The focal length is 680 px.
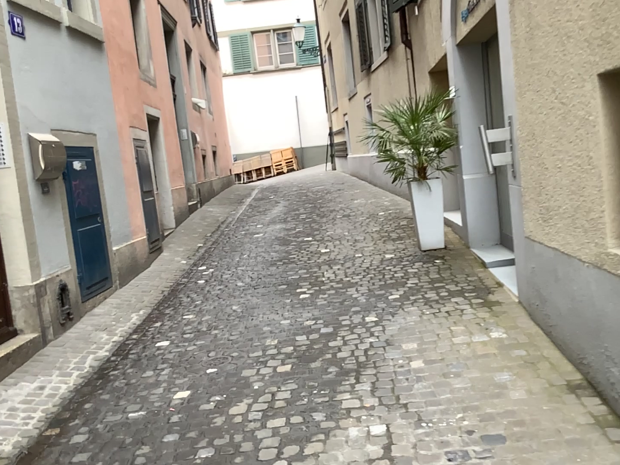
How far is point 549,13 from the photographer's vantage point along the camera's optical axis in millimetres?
3302

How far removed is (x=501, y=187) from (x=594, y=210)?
1773mm

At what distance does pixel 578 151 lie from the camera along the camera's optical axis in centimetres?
308

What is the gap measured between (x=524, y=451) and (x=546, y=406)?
44cm

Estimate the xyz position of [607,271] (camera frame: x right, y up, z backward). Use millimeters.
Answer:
(1240, -161, -2807)

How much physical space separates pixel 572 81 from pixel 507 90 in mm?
1234

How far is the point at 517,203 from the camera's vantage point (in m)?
4.36

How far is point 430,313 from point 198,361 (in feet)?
5.24

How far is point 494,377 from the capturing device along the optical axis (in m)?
3.53

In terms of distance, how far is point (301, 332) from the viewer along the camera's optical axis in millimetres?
4649

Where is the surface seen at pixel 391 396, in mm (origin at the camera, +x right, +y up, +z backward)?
(415, -833, -3452)

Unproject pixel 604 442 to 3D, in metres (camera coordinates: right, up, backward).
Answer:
(1.21, -0.86, -2.78)

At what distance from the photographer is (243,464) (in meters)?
2.97

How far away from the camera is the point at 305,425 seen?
326cm

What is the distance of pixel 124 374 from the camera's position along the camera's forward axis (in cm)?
427

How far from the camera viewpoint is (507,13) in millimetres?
4064
